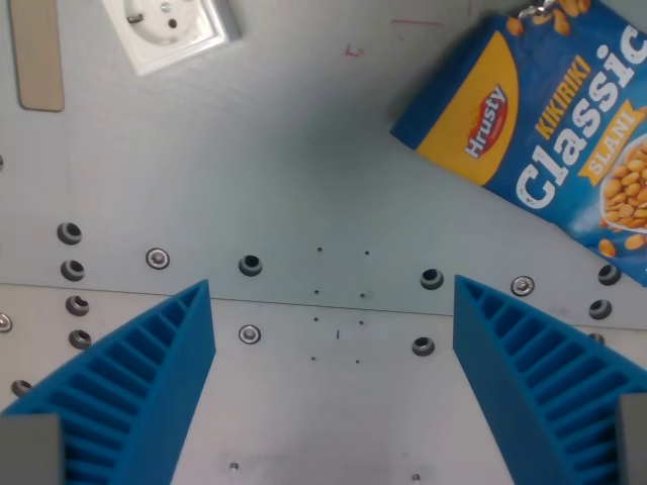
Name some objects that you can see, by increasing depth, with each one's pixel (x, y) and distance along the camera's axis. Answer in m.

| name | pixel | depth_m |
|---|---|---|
| white power socket | [155, 34] | 0.368 |
| blue peanut snack bag | [546, 113] | 0.387 |
| brown wooden strip | [34, 22] | 0.399 |

